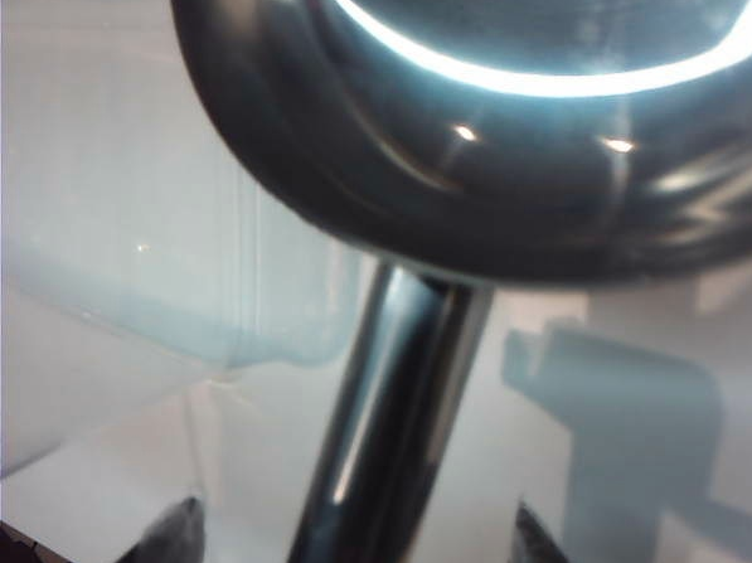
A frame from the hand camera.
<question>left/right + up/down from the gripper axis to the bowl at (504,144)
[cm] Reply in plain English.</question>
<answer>To line the gripper up with the bowl at (504,144) in its own frame, it should move 2.7 centimetres to the right and 4.6 centimetres up.</answer>
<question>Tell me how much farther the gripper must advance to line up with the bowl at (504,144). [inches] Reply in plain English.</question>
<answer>Ignoring sideways offset, the bowl at (504,144) is ahead of the fingertips along the approach axis by 2.2 inches.</answer>
